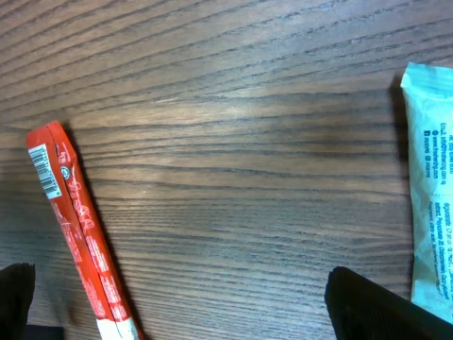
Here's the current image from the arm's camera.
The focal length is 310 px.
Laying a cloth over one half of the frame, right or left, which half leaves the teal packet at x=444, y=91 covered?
right
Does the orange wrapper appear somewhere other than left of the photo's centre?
no
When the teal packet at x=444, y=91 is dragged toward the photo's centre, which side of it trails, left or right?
right
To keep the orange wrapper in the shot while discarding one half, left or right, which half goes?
right
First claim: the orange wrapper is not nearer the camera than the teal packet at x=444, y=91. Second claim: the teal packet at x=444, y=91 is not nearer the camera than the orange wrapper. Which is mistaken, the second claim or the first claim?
the second claim
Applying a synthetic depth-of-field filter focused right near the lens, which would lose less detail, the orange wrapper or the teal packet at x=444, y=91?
the teal packet
